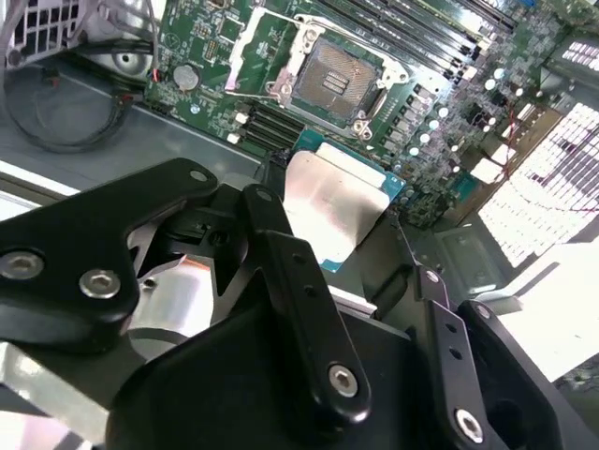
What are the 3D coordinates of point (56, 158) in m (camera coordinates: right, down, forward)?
(-0.146, -0.039, 0.221)

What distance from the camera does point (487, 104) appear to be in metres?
0.311

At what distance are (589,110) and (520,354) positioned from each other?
0.829 feet

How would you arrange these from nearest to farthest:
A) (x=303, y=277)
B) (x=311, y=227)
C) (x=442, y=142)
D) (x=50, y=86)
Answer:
(x=303, y=277) → (x=311, y=227) → (x=50, y=86) → (x=442, y=142)

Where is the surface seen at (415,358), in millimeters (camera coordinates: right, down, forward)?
(28, 32, 87)

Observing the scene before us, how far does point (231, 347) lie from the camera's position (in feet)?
0.229

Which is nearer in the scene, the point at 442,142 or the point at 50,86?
the point at 50,86

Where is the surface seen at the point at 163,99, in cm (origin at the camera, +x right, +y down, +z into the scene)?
(-11.7, -10.7, 32.0)

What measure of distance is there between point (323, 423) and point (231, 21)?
29.7cm

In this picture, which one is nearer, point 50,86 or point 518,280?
point 518,280

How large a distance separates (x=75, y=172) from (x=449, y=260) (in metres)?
0.279

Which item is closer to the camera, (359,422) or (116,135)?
(359,422)

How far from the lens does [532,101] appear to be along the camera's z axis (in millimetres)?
301

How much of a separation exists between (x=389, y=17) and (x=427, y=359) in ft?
0.889

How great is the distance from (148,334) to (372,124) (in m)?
0.297

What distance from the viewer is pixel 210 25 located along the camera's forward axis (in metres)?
0.285

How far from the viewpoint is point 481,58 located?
0.952 feet

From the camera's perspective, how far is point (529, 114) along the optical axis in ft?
0.994

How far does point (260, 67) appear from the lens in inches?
11.87

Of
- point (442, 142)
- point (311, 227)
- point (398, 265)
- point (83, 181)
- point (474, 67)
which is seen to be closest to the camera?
point (398, 265)

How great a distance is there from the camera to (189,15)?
0.282 metres

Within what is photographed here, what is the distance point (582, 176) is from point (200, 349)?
0.287m

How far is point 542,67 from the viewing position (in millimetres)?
293
